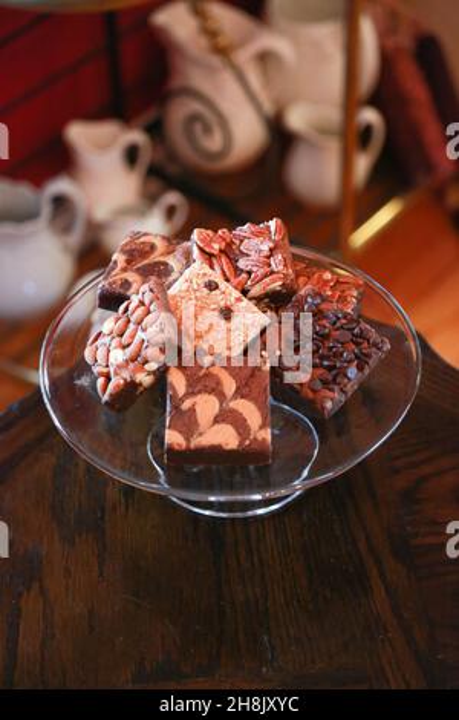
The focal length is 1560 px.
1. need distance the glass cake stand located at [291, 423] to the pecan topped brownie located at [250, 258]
12.2 centimetres
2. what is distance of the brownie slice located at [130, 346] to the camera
108.2 centimetres
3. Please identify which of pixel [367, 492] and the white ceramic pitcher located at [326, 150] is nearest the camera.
Pixel [367, 492]
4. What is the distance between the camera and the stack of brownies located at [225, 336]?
107.3 centimetres
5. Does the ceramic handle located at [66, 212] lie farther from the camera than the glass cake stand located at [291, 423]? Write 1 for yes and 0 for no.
1
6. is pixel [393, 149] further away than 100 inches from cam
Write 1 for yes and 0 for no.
0
